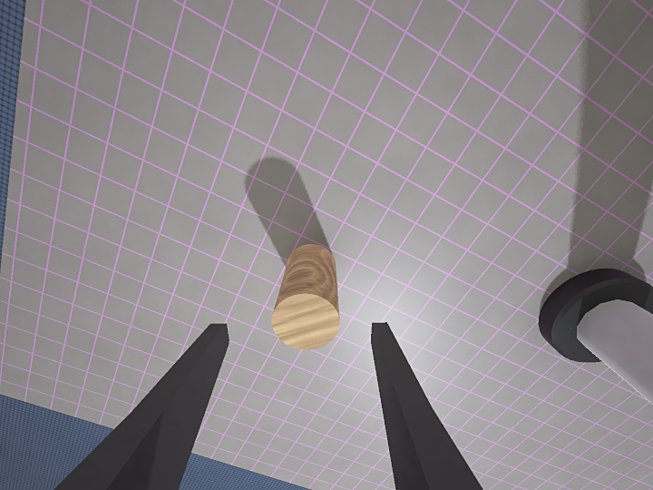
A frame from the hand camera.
Of the cylinder seen at (307, 299) and the surface at (163, 223), the lower depth value goes to the cylinder seen at (307, 299).
The vector from the surface at (589, 199) to the cylinder seen at (307, 299) has a length of 9.3 in.
The distance separating the surface at (525, 377) and the surface at (163, 223) is roughly 14.9 in.
The distance of the surface at (29, 450) from the surface at (351, 380) is about 85.2 in.
